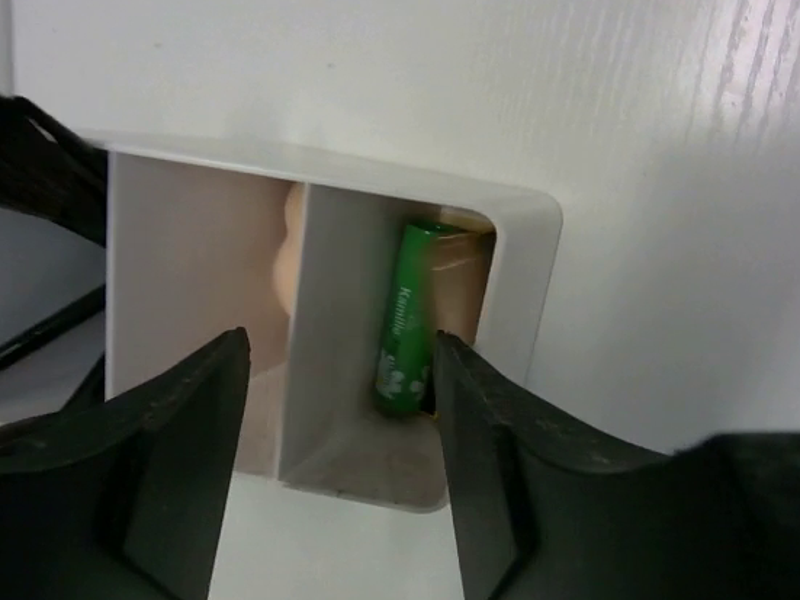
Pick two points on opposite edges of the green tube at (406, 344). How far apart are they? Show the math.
Real size ≈ 7.1 cm
Edge pixels: (392, 416), (432, 223)
Apparent size = √((432 - 392)² + (416 - 223)²) = 197 px
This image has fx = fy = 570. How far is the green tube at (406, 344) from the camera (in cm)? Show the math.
Depth = focal length · real size / apparent size = 570 · 7.1 / 197 = 20.5 cm
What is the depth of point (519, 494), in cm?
7.0
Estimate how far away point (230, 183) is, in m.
0.191
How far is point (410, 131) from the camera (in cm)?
22.8
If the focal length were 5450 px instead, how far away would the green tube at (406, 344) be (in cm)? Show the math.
Depth = focal length · real size / apparent size = 5450 · 7.1 / 197 = 196.4 cm
